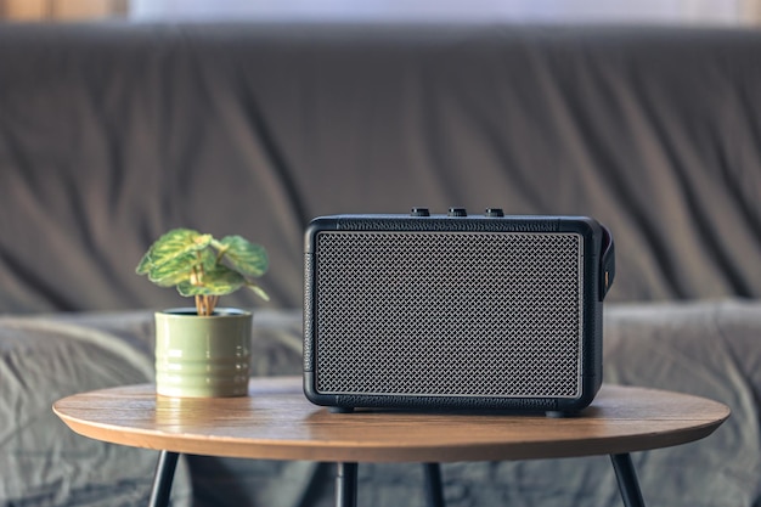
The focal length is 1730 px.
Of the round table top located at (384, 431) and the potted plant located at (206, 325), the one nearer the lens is the round table top.
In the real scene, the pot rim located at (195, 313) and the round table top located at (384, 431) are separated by 1 ft, point to point.
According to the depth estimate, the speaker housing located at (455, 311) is 5 ft from the camera.
